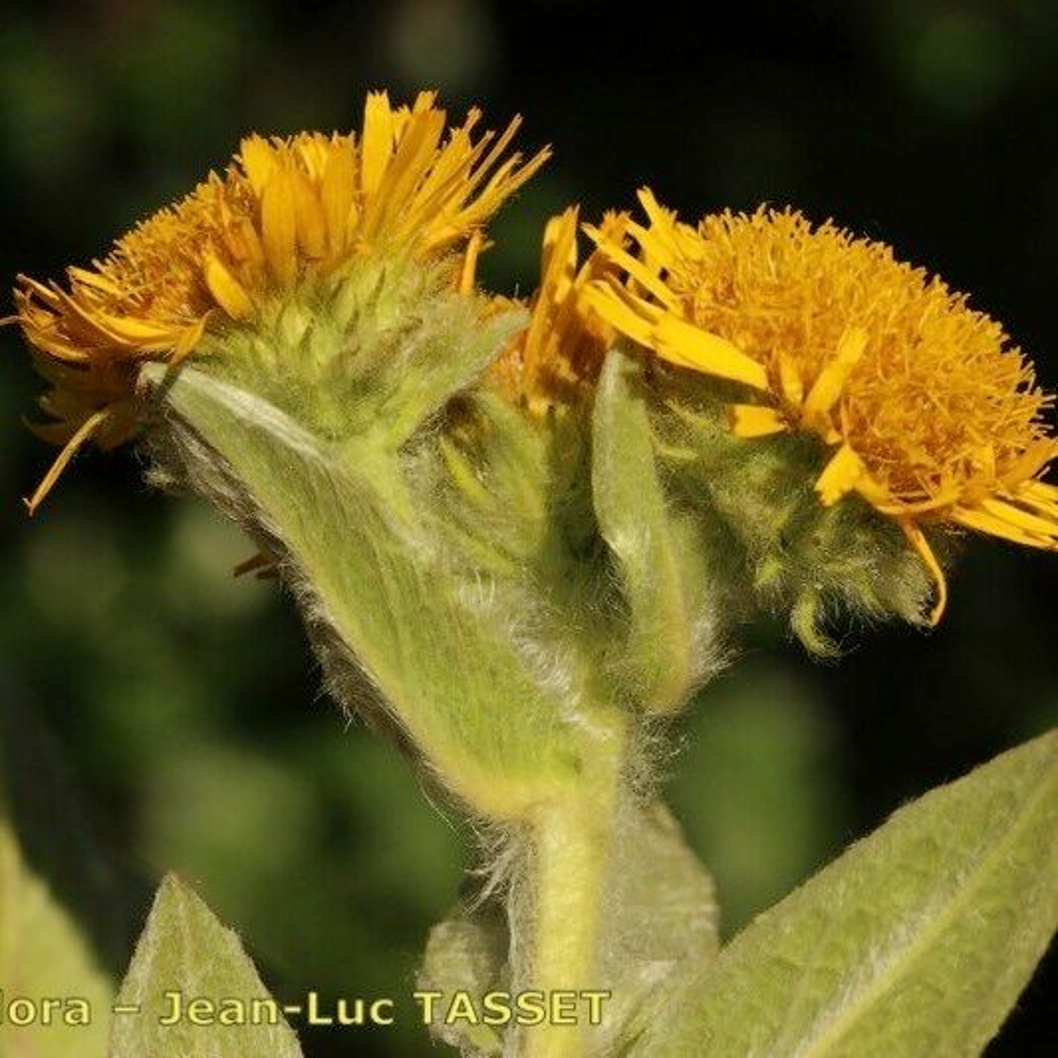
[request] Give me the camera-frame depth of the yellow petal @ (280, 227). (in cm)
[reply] 18.9 cm
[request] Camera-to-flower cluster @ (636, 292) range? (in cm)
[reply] 19.4 cm
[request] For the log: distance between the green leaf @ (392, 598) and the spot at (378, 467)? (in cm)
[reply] 0.9 cm
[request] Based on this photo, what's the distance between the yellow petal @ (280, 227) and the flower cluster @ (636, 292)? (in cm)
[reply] 2.4 cm
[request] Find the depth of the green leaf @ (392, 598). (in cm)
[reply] 18.9 cm
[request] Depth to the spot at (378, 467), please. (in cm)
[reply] 19.2 cm
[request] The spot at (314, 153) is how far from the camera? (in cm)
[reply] 19.2 cm
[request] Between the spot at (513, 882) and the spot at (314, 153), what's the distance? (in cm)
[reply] 5.0 cm
